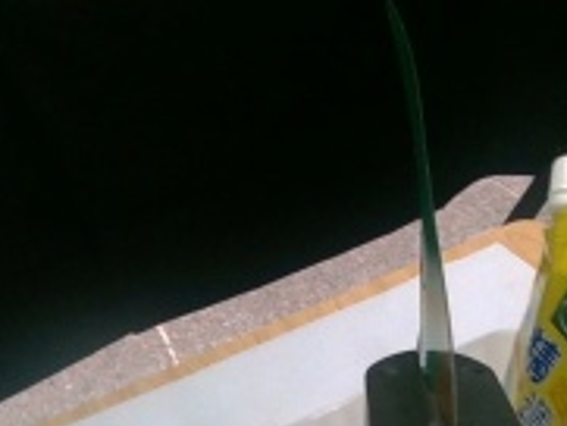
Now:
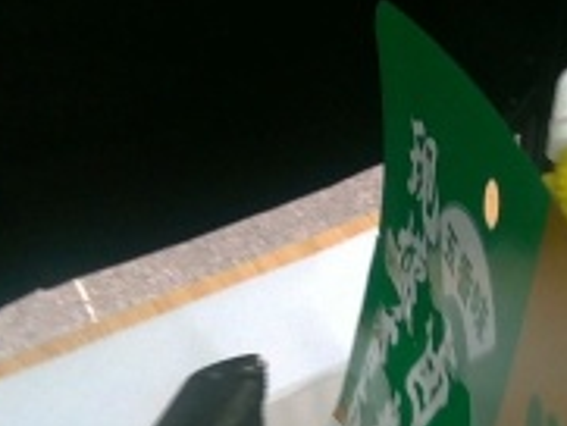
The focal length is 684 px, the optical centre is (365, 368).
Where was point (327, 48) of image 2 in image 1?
[383, 110]
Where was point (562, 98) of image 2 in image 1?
[556, 176]
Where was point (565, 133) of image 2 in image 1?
[557, 200]
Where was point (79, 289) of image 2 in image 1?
[162, 334]
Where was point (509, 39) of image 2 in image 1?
[552, 92]
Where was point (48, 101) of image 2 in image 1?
[141, 169]
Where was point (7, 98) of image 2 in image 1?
[107, 168]
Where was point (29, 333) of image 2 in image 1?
[118, 374]
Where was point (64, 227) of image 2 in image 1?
[151, 278]
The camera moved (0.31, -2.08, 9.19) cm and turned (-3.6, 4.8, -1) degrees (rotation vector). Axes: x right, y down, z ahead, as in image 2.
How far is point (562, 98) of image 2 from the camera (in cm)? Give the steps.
Same point in image 1: (556, 176)
Lens distortion: small
Corrected for the turn = (556, 176) rotated by (3.6, -4.8, 1) degrees = (502, 136)
Disparity in x = 502 − 562 = -60 px
Pixels from centre = 502 − 365 = 137 px
Depth = (focal length × move right − pixels from centre × move ahead) ÷ disparity = (684 × 0.31 − 137 × 9.19) ÷ (-60) = (212.04 − 1259.03) ÷ (-60) = -1046.99 ÷ (-60) = 17.4 cm
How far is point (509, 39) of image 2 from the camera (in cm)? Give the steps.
Same point in image 1: (552, 92)
Lens distortion: small
Corrected for the turn = (552, 92) rotated by (3.6, -4.8, 1) degrees = (501, 50)
Disparity in y = 50 − 39 = 11 px
Pixels from centre = 50 − 368 = -318 px
Depth = (focal length × move down − pixels from centre × move ahead) ÷ disparity = (684 × (-2.08) − (-318) × 9.19) ÷ 11 = (-1422.72 − (-2922.42)) ÷ 11 = 1499.7 ÷ 11 = 136.3 cm
